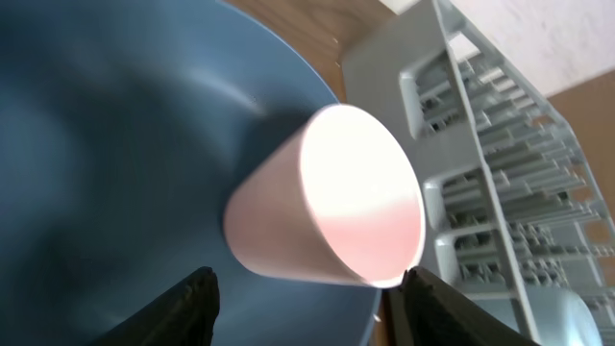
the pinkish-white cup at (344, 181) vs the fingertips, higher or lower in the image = higher
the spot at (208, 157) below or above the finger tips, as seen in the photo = above
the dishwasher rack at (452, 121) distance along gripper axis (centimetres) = 14.7
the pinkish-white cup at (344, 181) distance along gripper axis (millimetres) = 71
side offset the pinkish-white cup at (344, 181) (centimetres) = 1.8 right
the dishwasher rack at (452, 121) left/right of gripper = right
